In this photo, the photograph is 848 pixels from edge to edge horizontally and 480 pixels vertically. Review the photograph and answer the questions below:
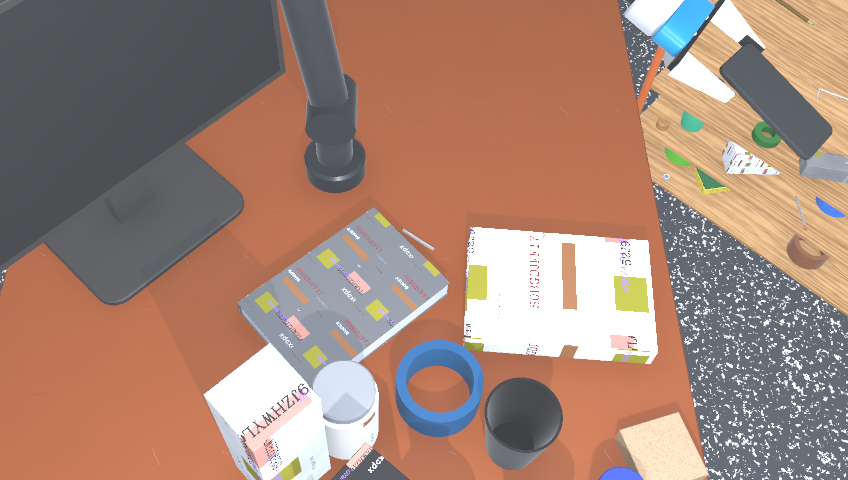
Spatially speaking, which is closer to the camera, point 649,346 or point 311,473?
point 311,473

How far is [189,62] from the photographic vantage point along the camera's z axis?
3.218ft

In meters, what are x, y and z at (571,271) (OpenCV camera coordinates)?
(0.181, 0.039, 1.053)

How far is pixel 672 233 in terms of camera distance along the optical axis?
222.1cm

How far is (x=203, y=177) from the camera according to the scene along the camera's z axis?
1.129 meters

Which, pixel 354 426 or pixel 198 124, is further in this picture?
pixel 198 124

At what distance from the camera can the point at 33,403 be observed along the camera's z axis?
3.177 feet

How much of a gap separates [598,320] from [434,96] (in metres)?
0.417

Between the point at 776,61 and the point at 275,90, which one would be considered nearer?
the point at 275,90

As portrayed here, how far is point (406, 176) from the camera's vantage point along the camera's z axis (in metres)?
1.157

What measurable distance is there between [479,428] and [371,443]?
0.126m

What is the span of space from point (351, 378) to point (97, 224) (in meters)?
0.430

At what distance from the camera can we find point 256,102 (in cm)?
121.3

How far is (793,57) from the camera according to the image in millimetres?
1760

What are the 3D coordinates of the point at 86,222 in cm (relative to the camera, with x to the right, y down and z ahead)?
(-42.6, -2.2, 108.5)

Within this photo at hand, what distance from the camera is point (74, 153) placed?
932 mm

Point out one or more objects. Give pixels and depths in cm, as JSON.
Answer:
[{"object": "box", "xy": [271, 420], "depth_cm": 75.1}, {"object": "monitor", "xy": [118, 121], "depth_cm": 95.3}]

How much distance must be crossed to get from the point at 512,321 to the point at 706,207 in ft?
4.639
